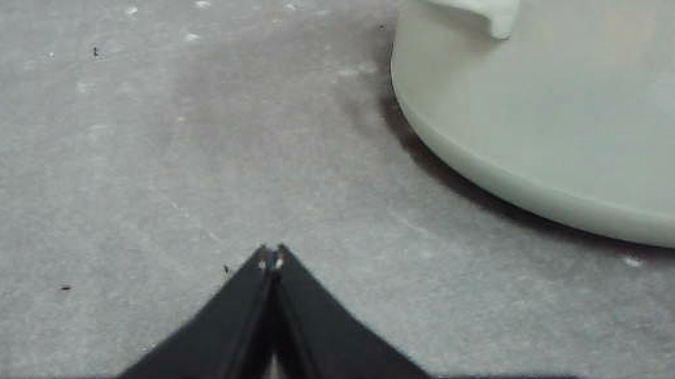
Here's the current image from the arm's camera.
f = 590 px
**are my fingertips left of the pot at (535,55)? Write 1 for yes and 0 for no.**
1

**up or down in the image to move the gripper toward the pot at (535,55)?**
up

